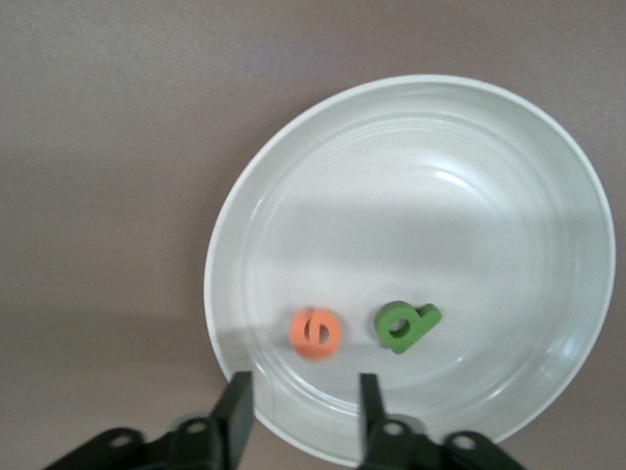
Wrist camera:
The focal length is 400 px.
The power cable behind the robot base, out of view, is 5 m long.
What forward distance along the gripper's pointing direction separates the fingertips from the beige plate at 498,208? 47 mm in the pointing direction.
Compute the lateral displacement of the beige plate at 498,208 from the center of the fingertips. 94 mm to the right, roughly.
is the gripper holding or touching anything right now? No, the jaws are open and don't appear to be holding anything.
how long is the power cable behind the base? 5 m
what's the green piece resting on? The green piece is on the white plate.
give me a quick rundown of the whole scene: A round white plate sits on a plain brownish-grey surface with two small pieces on it, one orange and one green, that look like toy letters or numbers. Two black gripper fingers come in from the bottom edge, open.
